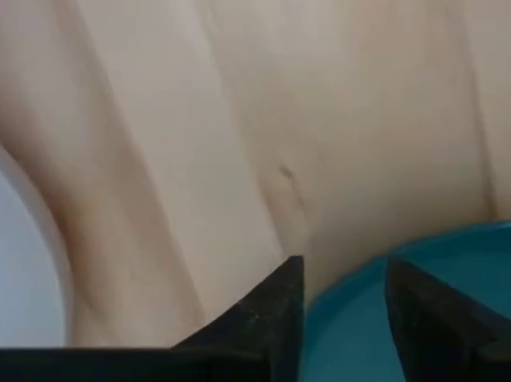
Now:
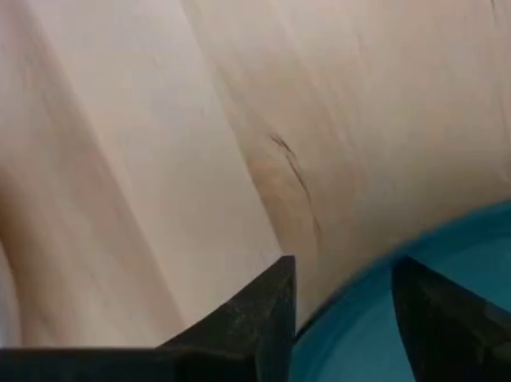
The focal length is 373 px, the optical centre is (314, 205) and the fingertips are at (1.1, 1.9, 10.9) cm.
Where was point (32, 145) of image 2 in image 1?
[95, 167]
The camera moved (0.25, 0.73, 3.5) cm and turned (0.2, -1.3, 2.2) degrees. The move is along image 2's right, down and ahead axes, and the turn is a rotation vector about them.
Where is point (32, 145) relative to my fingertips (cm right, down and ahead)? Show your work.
In image 1: (95, 167)
Lens distortion: small
Without the rotation = (95, 167) rotated by (-0.2, 1.3, -2.2) degrees = (105, 177)
Parallax in x = 105 - 32 = 73 px
Pixels from centre = 105 - 314 = -209 px
Depth = (focal length * move right - pixels from centre * move ahead) / parallax = (373 * 0.25 - (-209) * 3.5) / 73 = (93.25 - (-731.5)) / 73 = 824.75 / 73 = 11.3 cm
Right of the camera = (x - centre x) * depth / focal length = (32 - 314) * 11.3 / 373 = -8.5 cm
Down from the camera = (y - centre y) * depth / focal length = (145 - 205) * 11.3 / 373 = -1.8 cm
From the fingertips = (right, down, depth) - fingertips = (-8.5, -1.8, 11.3) - (1.1, 1.9, 10.9) = (-9.6, -3.7, 0.4) cm
Between the fingers? no
